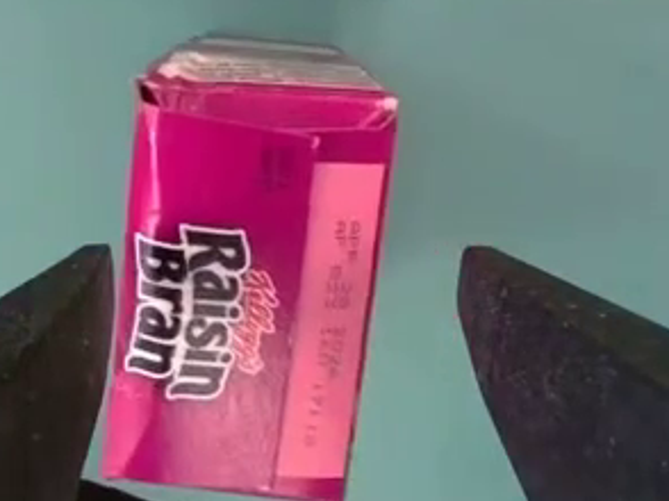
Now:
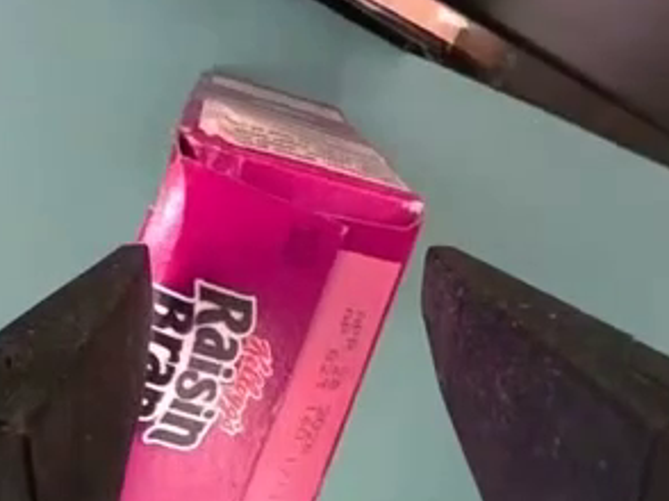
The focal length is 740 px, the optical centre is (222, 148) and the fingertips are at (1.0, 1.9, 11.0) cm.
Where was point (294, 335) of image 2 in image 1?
[291, 261]
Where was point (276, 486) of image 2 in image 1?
[310, 415]
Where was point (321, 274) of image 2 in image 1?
[304, 192]
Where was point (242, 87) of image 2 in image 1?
[231, 42]
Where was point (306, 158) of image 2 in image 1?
[272, 80]
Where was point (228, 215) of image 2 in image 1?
[200, 153]
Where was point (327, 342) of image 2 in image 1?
[326, 259]
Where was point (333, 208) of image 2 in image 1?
[303, 123]
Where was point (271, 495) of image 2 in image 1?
[308, 425]
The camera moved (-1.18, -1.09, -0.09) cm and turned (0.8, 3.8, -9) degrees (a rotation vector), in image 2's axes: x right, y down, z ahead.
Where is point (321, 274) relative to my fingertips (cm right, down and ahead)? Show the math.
Match in image 1: (304, 192)
Lens distortion: small
Without the rotation = (304, 192) rotated by (-0.8, -3.8, 9) degrees = (246, 211)
Shift in x = 246 - 321 = -75 px
Pixels from centre = 246 - 222 = 24 px
Depth = (focal length * move right - pixels from centre * move ahead) / shift = (740 * (-1.18) - 24 * (-0.09)) / (-75) = (-873.2 - (-2.16)) / (-75) = -871.04 / (-75) = 11.6 cm
Right of the camera = (x - centre x) * depth / focal length = (321 - 222) * 11.6 / 740 = 1.6 cm
Down from the camera = (y - centre y) * depth / focal length = (274 - 148) * 11.6 / 740 = 2.0 cm
From the fingertips = (right, down, depth) - fingertips = (1.6, 2.0, 11.6) - (1.0, 1.9, 11.0) = (0.6, 0.1, 0.6) cm
Between the fingers? maybe
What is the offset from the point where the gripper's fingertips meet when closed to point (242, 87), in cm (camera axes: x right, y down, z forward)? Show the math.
Match in image 1: (231, 42)
Lens distortion: small
Without the rotation = (231, 42) rotated by (-0.8, -3.8, 9) degrees = (198, 51)
Shift in x = 198 - 242 = -44 px
Pixels from centre = 198 - 222 = -24 px
Depth = (focal length * move right - pixels from centre * move ahead) / shift = (740 * (-1.18) - (-24) * (-0.09)) / (-44) = (-873.2 - 2.16) / (-44) = -875.36 / (-44) = 19.9 cm
Right of the camera = (x - centre x) * depth / focal length = (242 - 222) * 19.9 / 740 = 0.5 cm
Down from the camera = (y - centre y) * depth / focal length = (87 - 148) * 19.9 / 740 = -1.6 cm
From the fingertips = (right, down, depth) - fingertips = (0.5, -1.6, 19.9) - (1.0, 1.9, 11.0) = (-0.5, -3.5, 8.9) cm
Between the fingers? no
